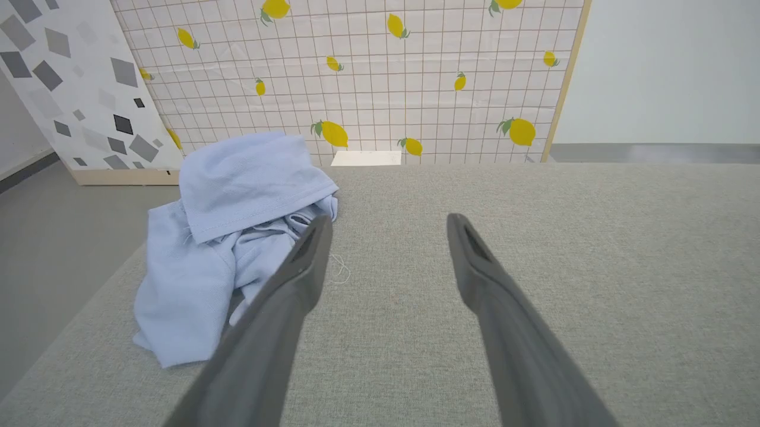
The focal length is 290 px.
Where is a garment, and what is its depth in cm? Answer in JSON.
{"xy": [225, 232], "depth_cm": 25.2}
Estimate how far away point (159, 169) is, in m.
1.087
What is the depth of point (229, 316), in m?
0.235
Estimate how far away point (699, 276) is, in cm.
23.9
